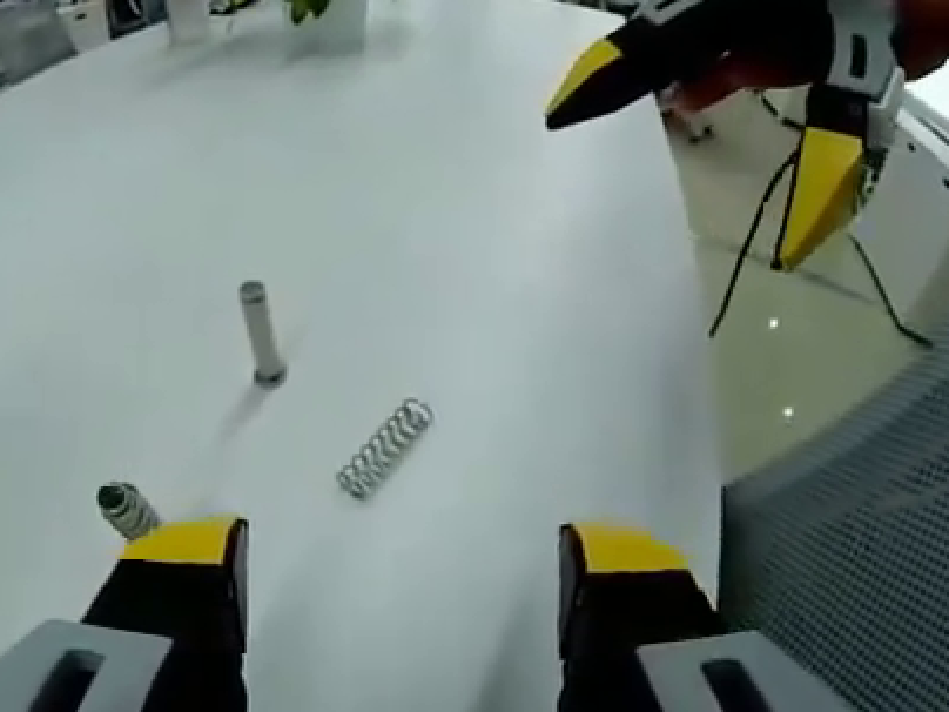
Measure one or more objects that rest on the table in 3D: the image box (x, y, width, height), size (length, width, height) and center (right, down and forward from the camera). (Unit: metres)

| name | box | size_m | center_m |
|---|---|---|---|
| silver metal cylinder | [240, 280, 47, 108] | [0.012, 0.010, 0.058] | [-0.096, -0.005, 0.213] |

